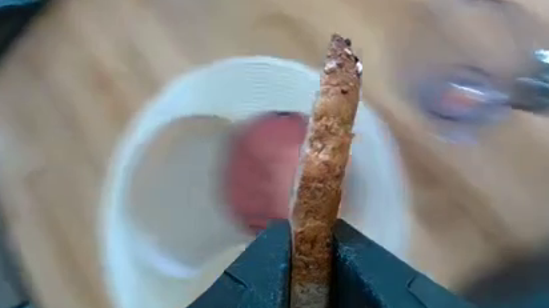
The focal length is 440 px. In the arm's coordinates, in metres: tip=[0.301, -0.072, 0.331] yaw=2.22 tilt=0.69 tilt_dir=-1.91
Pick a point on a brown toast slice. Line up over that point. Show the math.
Brown toast slice: pixel (320, 158)
Where the gripper would land: (316, 243)
Gap right in the image: about 0.006 m
Gap up in the image: about 0.019 m
Image right, in the arm's axes = (cos(yaw), sin(yaw)) = (cos(2.22), sin(2.22)) = (-0.605, 0.797)
Image up, in the arm's axes = (-sin(yaw), cos(yaw)) = (-0.797, -0.605)
Move = gap right * image right + gap up * image up = 0.006 * (-0.605, 0.797) + 0.019 * (-0.797, -0.605) = (-0.019, -0.007) m
New position = tip + move = (0.301, -0.072) + (-0.019, -0.007) = (0.282, -0.079) m
Length of the move = sqrt((-0.019)^2 + (-0.007)^2) = 0.02025 m
Lined up already (within 0.02 m)? 0.02025 >= 0.02, so no
